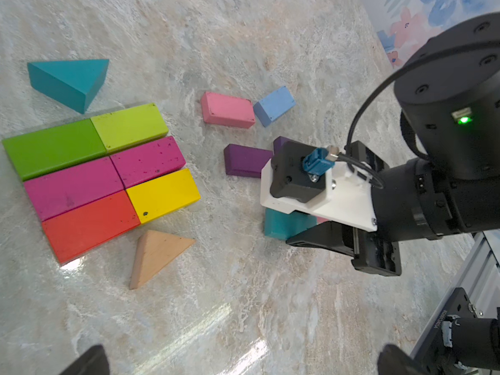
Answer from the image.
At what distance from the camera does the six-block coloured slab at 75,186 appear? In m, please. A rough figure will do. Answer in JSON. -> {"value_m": 0.21}
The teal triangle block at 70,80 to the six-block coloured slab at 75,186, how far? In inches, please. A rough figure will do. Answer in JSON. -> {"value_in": 3}
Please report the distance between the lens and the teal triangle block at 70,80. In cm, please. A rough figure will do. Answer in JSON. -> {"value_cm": 22}
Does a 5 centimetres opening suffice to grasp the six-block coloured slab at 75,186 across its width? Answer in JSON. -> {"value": true}
